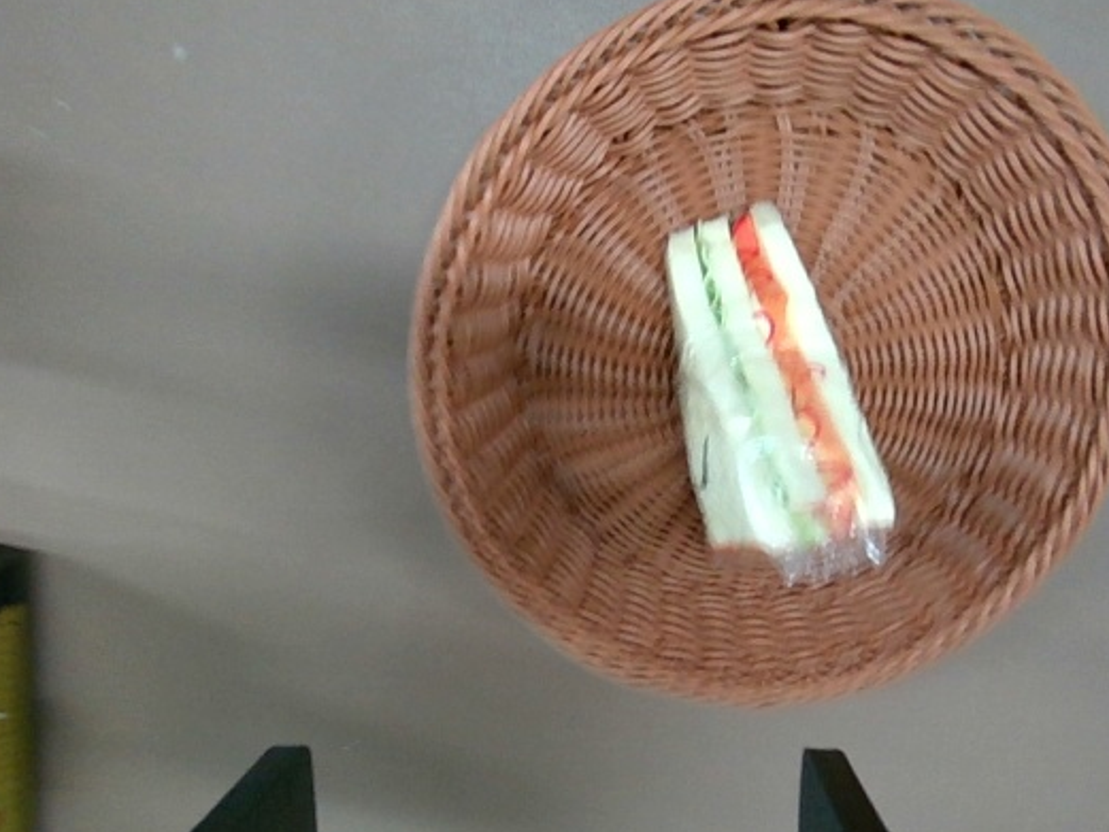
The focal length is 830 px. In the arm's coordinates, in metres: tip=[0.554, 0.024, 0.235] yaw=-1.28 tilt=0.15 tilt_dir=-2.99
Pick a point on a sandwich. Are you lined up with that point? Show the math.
Sandwich: pixel (773, 390)
Spot straight below the gripper: (606, 453)
Offset right in the image ≈ 0.063 m
Offset up in the image ≈ 0.045 m
Image right, in the arm's axes = (cos(yaw), sin(yaw)) = (cos(-1.28), sin(-1.28)) = (0.287, -0.958)
Image up, in the arm's axes = (-sin(yaw), cos(yaw)) = (0.958, 0.287)
Move = offset right × image right + offset up × image up = 0.063 × (0.287, -0.958) + 0.045 × (0.958, 0.287) = (0.061, -0.047) m
Goal = tip + move = (0.554, 0.024) + (0.061, -0.047) = (0.615, -0.023) m
Distance to move = √(0.061² + (-0.047)²) = 0.077 m
Lined up (within 0.02 m)? 0.077 ≥ 0.02, so no
